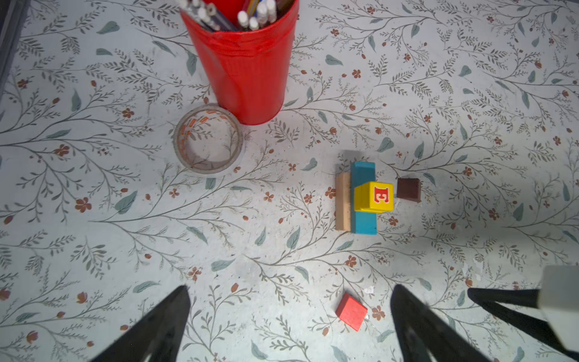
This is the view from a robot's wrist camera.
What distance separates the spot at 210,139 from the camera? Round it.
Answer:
12 in
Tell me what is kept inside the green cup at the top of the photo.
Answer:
The cup is actually red, and it holds what look like pens or similar slender items.
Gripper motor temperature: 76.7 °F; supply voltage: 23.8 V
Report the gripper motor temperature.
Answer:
The gripper motor temperature is 76.7 °F.
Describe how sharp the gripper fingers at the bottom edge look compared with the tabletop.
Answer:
The gripper fingers look blurry, while the tabletop is noticeably sharper.
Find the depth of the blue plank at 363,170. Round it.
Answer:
11 in
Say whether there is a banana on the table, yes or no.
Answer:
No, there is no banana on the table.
